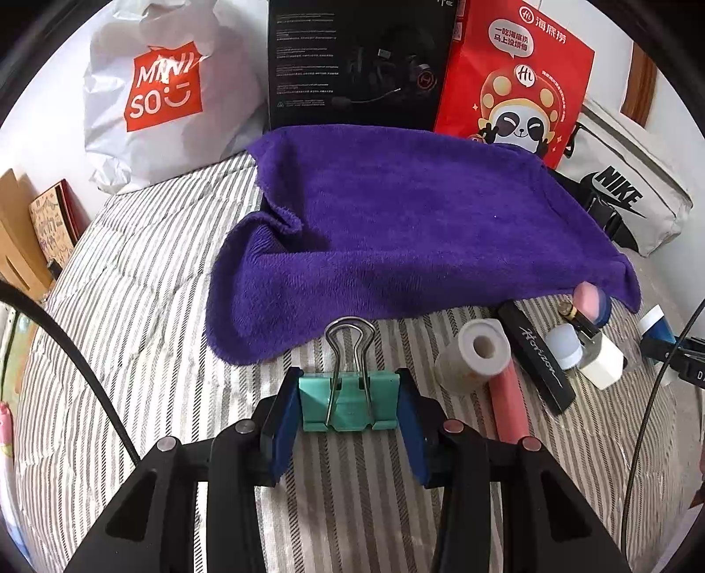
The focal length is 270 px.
<question>The spot at pixel (514, 184) is how far from the camera? Answer in inches. Roughly is fine. Just the number.</question>
<answer>11</answer>
<question>whether the spot at pixel (505, 203) is farther from the viewer than the spot at pixel (447, 357)
True or false?</question>
<answer>True</answer>
<question>distance from camera to the spot at pixel (434, 98)? Answer in inches. Roughly is fine. Just the number.</question>
<answer>10</answer>
